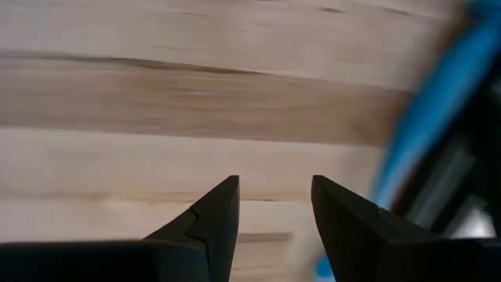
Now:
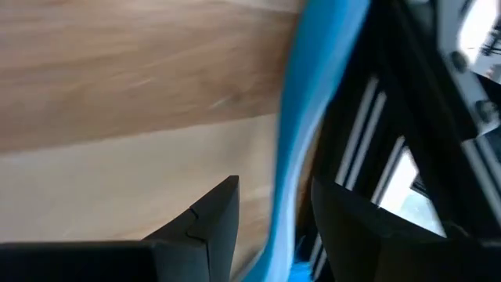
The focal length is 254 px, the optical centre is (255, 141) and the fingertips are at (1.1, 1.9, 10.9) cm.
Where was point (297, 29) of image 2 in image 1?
[413, 101]
